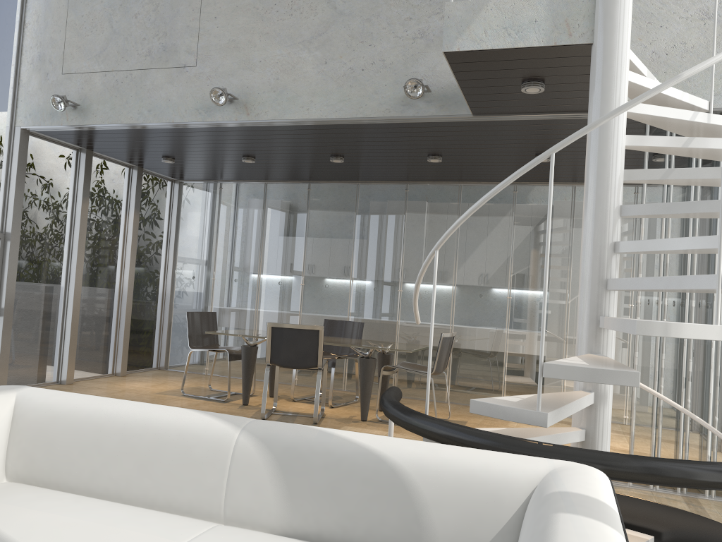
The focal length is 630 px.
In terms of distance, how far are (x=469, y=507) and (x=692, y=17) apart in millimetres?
4084

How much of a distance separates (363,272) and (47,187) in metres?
3.77

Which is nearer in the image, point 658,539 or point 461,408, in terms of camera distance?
point 658,539

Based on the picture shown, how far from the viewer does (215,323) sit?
7390mm

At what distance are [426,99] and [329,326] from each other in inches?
131

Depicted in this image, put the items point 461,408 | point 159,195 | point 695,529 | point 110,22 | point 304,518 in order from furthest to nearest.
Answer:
point 159,195 > point 461,408 > point 110,22 > point 695,529 > point 304,518

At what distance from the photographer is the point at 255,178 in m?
8.37

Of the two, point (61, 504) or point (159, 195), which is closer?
point (61, 504)

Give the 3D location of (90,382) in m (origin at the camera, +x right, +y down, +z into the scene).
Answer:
(-3.19, 1.31, 7.37)

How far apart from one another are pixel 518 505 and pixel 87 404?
1.74 m

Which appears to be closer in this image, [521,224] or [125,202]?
[521,224]

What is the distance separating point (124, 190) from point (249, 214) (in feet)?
5.32

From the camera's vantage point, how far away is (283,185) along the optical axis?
8428mm

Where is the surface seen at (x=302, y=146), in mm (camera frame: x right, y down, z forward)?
(-597, -1262, 6340)

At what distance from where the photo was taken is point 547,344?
727 centimetres

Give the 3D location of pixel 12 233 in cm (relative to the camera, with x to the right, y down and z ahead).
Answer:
(-351, -38, 629)

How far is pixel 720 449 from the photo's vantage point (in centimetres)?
454

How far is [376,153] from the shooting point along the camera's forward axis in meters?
6.42

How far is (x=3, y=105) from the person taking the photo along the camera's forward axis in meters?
6.25

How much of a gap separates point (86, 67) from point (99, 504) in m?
5.05

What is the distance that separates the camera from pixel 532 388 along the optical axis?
728 centimetres

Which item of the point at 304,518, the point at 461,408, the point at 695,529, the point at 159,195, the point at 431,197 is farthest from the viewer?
the point at 159,195

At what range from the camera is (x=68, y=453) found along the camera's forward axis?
8.13ft
